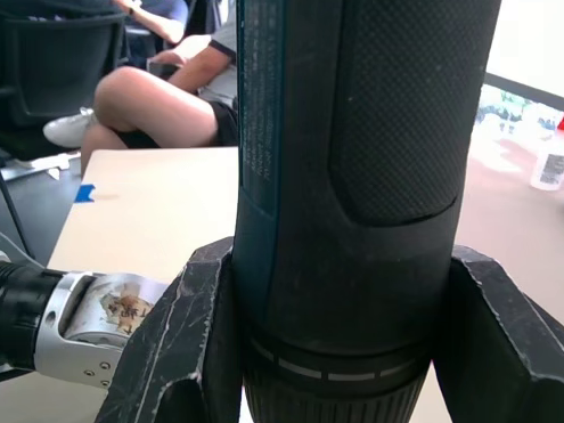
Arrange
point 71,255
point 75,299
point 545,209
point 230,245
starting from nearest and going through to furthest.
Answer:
point 230,245 < point 75,299 < point 71,255 < point 545,209

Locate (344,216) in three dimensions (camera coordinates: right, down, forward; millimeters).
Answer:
(9, 1, 61)

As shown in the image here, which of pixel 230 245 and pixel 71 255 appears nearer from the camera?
pixel 230 245

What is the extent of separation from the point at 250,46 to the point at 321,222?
0.026m

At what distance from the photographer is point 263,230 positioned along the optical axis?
0.223 ft

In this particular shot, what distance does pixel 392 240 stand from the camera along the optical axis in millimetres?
63

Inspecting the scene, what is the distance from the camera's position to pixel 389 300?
0.068 meters

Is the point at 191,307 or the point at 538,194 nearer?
the point at 191,307

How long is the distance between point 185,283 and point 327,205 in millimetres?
28

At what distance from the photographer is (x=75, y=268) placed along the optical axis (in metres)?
0.402

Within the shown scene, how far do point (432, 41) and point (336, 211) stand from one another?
0.025 meters

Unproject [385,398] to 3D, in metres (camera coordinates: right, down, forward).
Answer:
(0.018, 0.032, 0.076)

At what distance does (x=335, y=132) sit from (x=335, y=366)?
0.125ft

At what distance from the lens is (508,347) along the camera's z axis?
0.059m

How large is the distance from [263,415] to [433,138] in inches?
2.38

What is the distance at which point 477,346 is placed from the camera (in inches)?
2.63

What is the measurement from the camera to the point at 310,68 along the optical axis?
0.185 ft

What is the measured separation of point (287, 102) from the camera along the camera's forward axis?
0.059m

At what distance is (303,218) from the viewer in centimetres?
6.3

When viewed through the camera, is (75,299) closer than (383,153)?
No

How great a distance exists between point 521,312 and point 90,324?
0.747ft

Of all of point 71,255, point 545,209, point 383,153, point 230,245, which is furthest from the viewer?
point 545,209

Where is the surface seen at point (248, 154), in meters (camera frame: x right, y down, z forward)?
(-0.005, -0.008, 0.067)
